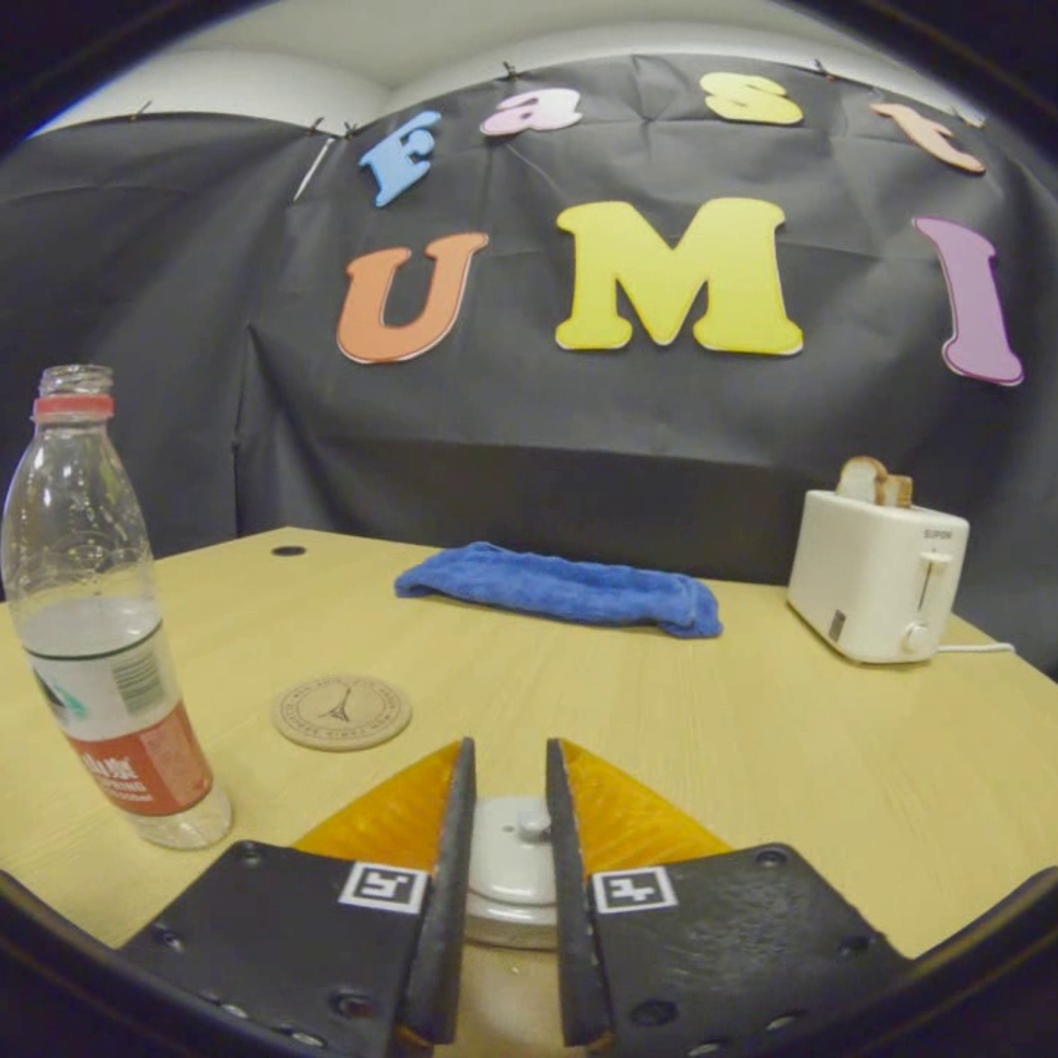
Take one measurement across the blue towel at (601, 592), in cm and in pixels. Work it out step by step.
Actual size: about 36.3 cm
Edge pixels: (418, 565), (716, 610)
Size in the image = sqrt((716 - 418)^2 + (610 - 565)^2) = 301 px
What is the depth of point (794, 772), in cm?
21.7
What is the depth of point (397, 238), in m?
0.76
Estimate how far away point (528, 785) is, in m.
0.22
